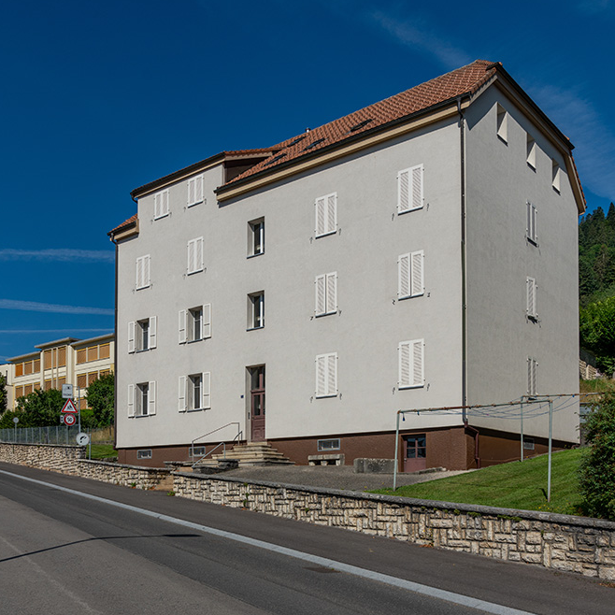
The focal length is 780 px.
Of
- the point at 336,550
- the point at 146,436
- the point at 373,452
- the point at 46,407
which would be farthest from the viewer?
the point at 46,407

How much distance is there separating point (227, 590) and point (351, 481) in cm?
1100

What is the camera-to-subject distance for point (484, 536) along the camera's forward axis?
1249 centimetres

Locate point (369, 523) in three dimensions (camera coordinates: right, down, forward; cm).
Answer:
(120, 418, 1507)

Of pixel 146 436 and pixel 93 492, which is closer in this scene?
pixel 93 492

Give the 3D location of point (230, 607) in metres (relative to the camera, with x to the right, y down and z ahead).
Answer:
(-0.84, 3.25, 8.45)

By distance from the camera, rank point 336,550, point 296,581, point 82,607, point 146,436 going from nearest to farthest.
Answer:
point 82,607 < point 296,581 < point 336,550 < point 146,436

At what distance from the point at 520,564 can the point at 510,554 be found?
10.9 inches

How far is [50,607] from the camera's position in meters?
8.43

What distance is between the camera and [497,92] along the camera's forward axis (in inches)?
1013

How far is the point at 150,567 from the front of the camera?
1078cm

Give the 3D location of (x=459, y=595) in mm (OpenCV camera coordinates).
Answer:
(1822, 3459, 9363)

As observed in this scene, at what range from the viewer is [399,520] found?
14324 millimetres

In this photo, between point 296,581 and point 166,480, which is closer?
point 296,581

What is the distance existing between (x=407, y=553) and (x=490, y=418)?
36.5 feet

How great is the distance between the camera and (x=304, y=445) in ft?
87.7

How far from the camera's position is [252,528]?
1558 cm

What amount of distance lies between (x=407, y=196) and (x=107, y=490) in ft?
44.5

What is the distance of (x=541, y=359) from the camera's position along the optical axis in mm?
27037

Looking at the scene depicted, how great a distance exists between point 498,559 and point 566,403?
1755 centimetres

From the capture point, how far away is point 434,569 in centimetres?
1123

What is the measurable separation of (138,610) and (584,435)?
25.2ft

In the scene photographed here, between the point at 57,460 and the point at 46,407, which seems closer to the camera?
the point at 57,460
